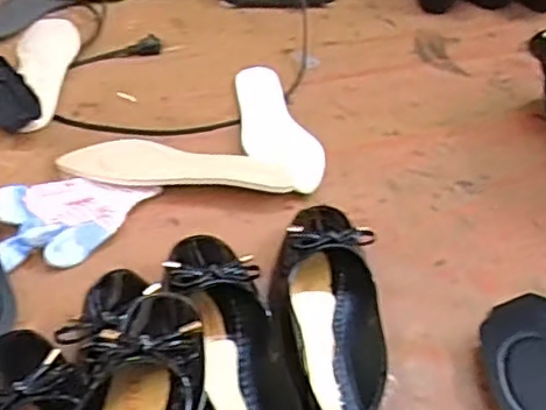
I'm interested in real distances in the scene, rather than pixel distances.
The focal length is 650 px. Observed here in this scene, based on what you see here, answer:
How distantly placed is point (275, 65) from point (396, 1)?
29.3cm

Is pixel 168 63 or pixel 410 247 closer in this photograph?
pixel 410 247

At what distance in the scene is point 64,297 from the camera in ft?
1.748

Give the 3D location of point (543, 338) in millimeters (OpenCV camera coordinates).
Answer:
(207, 102, 514)

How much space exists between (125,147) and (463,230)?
1.153 ft

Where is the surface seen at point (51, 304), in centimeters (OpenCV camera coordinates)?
(-18.0, 8.1, 52.5)

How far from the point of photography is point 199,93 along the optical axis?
31.20 inches

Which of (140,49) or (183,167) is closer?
(183,167)

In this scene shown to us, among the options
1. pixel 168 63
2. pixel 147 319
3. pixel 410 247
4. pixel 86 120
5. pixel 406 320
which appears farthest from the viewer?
pixel 168 63

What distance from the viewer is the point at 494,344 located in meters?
0.525

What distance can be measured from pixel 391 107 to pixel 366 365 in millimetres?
402

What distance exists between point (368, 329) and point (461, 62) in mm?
538

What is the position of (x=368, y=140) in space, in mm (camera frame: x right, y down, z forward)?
(107, -72, 740)

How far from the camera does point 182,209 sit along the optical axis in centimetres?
62.1

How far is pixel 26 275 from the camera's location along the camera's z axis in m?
0.540

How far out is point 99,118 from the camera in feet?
2.408

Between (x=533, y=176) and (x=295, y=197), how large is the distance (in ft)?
0.899

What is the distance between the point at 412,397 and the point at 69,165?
39.1cm

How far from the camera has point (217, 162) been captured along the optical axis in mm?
674

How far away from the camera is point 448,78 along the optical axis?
90.1cm

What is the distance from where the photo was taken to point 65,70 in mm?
760

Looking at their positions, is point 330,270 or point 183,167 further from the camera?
point 183,167

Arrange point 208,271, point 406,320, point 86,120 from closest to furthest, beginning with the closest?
point 208,271 < point 406,320 < point 86,120
